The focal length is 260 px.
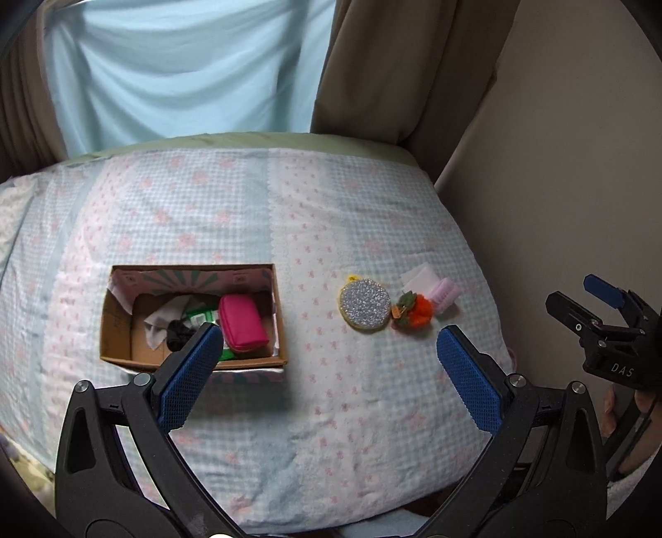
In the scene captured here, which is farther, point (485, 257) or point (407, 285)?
point (485, 257)

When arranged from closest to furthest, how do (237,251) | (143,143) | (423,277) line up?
(237,251) → (423,277) → (143,143)

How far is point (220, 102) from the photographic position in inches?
32.12

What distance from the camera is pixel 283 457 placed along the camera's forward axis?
31.6 cm

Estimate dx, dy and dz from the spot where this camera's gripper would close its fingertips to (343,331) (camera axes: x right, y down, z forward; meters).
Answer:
(0.023, 0.115, 0.345)

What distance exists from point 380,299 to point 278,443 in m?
0.341

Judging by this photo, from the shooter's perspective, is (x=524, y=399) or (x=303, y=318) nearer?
(x=524, y=399)

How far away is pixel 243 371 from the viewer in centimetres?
31.5

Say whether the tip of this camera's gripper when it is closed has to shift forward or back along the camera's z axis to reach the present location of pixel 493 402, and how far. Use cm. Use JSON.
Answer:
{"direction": "back", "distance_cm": 7.0}

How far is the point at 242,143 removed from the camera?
2.337 feet

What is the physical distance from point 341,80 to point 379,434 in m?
0.923

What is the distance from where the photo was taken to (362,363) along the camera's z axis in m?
0.443

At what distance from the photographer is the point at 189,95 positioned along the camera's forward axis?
0.740 meters

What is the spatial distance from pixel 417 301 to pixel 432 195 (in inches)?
16.41

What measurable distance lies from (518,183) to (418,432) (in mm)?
729

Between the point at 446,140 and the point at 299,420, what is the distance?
99.4cm

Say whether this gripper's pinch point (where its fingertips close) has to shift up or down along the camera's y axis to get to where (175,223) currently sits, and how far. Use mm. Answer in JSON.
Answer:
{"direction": "up", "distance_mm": 105}

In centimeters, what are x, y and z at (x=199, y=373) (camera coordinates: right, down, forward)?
(-5.4, 4.9, 8.6)

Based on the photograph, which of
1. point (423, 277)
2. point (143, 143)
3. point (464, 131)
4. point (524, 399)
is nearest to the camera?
point (524, 399)

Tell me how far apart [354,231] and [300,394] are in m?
0.385

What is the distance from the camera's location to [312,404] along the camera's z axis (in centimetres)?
38.4

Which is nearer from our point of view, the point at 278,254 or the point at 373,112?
the point at 278,254

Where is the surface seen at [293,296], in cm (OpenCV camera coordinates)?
(-7.6, 8.6, 49.5)

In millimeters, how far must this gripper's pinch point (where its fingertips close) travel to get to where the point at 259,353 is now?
334

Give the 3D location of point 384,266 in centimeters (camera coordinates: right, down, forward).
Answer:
(12.2, 2.9, 57.4)

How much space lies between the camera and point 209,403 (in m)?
0.343

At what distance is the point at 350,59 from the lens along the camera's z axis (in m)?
0.610
